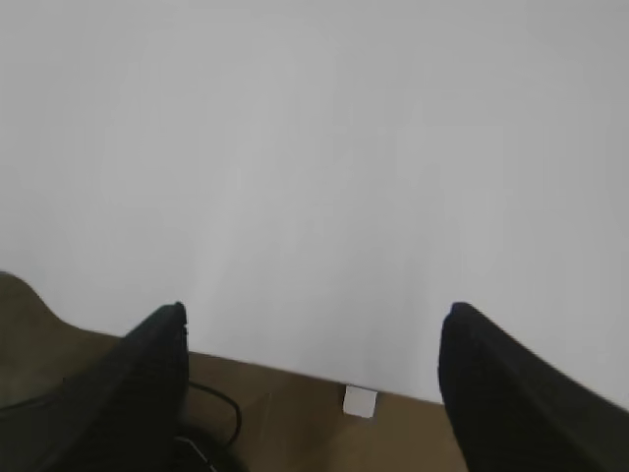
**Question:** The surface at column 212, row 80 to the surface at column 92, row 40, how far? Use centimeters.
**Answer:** 10 centimeters

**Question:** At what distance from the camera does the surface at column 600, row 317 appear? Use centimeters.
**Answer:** 33 centimeters

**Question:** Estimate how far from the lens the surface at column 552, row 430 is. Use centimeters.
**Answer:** 7 centimeters

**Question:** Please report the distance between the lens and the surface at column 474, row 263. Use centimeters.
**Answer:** 34 centimeters

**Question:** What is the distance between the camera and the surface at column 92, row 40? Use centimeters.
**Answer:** 38 centimeters

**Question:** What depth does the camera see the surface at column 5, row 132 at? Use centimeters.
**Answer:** 34 centimeters

